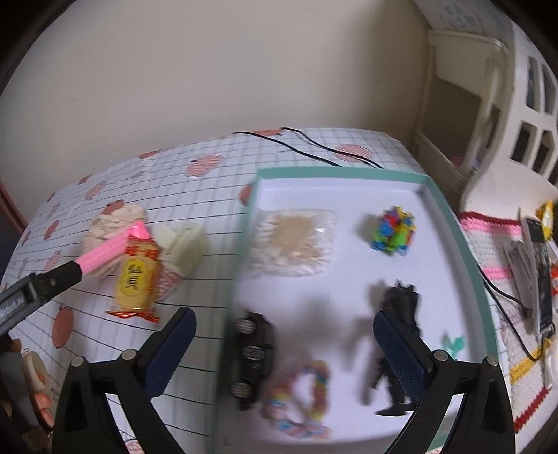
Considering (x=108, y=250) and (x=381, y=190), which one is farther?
(x=381, y=190)

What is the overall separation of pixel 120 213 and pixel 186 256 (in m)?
0.15

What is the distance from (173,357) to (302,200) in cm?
21.6

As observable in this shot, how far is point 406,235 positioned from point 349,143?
0.26 meters

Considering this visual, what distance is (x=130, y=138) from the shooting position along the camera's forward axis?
1.349ft

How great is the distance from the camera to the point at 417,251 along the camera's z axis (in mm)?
196

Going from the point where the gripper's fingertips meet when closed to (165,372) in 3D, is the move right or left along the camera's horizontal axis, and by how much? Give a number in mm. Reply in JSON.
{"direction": "left", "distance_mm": 49}

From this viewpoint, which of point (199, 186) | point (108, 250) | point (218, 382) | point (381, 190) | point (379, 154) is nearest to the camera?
point (218, 382)

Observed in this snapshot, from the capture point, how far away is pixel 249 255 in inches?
7.29

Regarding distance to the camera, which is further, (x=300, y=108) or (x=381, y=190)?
(x=300, y=108)

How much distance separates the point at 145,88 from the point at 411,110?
2.067 feet

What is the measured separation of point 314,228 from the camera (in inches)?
7.41

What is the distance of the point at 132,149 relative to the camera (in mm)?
435

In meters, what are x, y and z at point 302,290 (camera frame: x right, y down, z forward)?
(0.017, 0.038, 0.184)

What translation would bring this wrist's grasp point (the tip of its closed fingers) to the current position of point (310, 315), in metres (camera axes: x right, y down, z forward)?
(0.022, 0.021, 0.041)

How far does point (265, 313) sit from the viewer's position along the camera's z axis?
0.571 ft

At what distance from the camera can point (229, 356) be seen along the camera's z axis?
0.440 ft

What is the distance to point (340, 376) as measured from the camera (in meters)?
0.14

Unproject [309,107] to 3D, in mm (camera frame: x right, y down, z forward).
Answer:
(58, -302, 396)

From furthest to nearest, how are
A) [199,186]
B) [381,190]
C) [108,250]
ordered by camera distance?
[199,186], [381,190], [108,250]

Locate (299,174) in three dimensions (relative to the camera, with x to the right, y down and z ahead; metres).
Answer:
(0.020, -0.088, 0.255)

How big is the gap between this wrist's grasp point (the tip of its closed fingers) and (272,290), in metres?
0.06

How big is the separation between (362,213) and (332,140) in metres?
0.20

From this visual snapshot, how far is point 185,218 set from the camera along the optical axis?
0.26m

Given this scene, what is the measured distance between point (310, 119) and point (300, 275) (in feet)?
1.27

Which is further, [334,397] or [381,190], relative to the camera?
[381,190]

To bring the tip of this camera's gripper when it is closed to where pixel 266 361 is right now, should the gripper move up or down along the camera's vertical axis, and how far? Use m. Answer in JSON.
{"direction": "down", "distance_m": 0.040}
